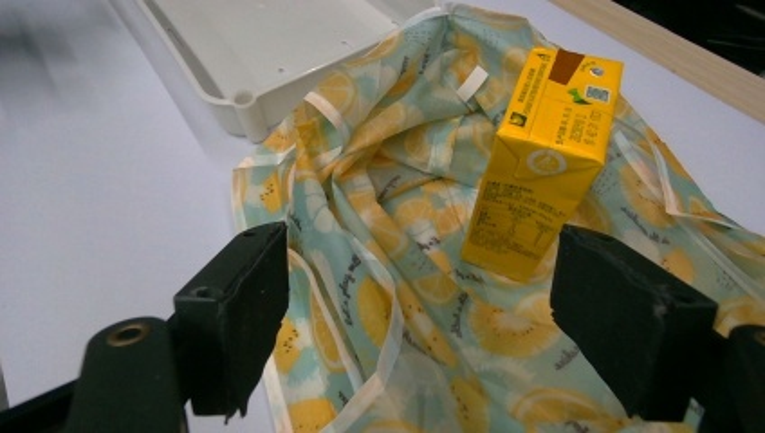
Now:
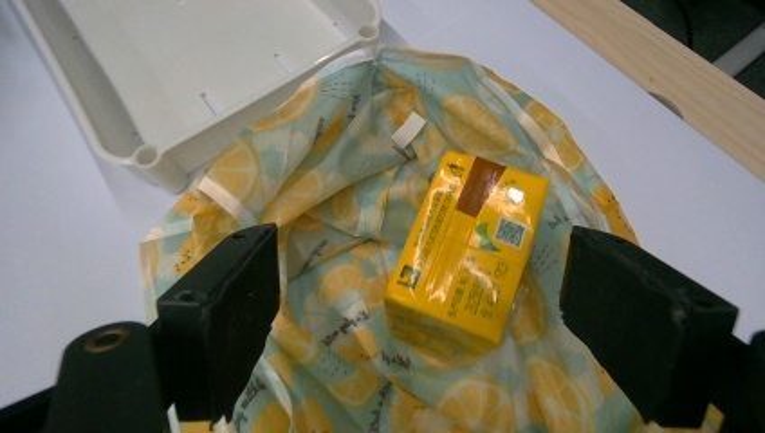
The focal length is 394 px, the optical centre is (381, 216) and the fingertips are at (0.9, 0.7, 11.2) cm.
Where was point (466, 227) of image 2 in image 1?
[559, 91]
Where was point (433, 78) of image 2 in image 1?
[498, 34]
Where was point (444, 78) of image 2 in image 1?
[506, 36]
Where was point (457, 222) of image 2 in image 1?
[551, 87]
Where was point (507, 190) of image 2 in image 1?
[590, 68]
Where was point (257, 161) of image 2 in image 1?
[353, 84]
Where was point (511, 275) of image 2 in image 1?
[604, 119]
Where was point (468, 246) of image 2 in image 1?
[563, 101]
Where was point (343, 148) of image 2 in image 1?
[421, 88]
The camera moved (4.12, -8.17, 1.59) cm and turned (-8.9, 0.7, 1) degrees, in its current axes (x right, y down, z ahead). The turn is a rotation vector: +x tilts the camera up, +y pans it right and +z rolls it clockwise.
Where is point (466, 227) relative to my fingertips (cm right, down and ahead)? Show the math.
In image 1: (559, 91)
Lens distortion: small
Corrected for the turn = (559, 91) rotated by (8.9, -0.7, -1) degrees = (562, 17)
Parallax in y = 17 - 227 = -210 px
Pixels from centre = 17 - 216 = -199 px
Depth = (focal length × move down - pixels from centre × move ahead) / parallax = (394 × (-8.17) - (-199) × 1.59) / (-210) = (-3218.98 - (-316.41)) / (-210) = -2902.57 / (-210) = 13.8 cm
Right of the camera = (x - centre x) × depth / focal length = (466 - 381) × 13.8 / 394 = 3.0 cm
Down from the camera = (y - centre y) × depth / focal length = (227 - 216) × 13.8 / 394 = 0.4 cm
From the fingertips = (right, down, depth) - fingertips = (3.0, 0.4, 13.8) - (0.9, 0.7, 11.2) = (2.1, -0.3, 2.6) cm
Would closing now pinch that exact spot? no
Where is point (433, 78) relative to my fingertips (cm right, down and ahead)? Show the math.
In image 1: (498, 34)
Lens distortion: small
Corrected for the turn = (498, 34) rotated by (8.9, -0.7, -1) degrees = (499, -48)
Parallax in y = -48 - 78 = -126 px
Pixels from centre = -48 - 216 = -264 px
Depth = (focal length × move down - pixels from centre × move ahead) / parallax = (394 × (-8.17) - (-264) × 1.59) / (-126) = (-3218.98 - (-419.76)) / (-126) = -2799.22 / (-126) = 22.2 cm
Right of the camera = (x - centre x) × depth / focal length = (433 - 381) × 22.2 / 394 = 2.9 cm
Down from the camera = (y - centre y) × depth / focal length = (78 - 216) × 22.2 / 394 = -7.8 cm
From the fingertips = (right, down, depth) - fingertips = (2.9, -7.8, 22.2) - (0.9, 0.7, 11.2) = (2.0, -8.5, 11.0) cm
Would closing now pinch that exact spot? no
